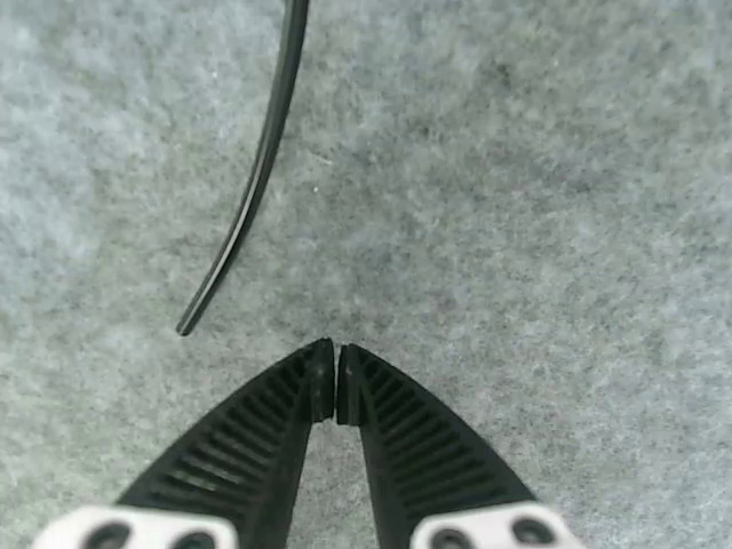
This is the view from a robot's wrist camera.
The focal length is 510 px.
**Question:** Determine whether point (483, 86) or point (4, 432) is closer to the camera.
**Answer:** point (483, 86)

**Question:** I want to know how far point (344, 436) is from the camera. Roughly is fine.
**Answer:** ~0.14 meters

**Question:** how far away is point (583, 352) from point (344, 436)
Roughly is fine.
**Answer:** ~0.07 meters

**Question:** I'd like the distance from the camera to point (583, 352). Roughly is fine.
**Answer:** ~0.13 meters

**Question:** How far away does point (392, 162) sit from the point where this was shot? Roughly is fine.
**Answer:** ~0.12 meters

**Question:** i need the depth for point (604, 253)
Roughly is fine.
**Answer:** ~0.12 meters

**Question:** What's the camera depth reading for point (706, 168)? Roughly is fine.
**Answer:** ~0.12 meters

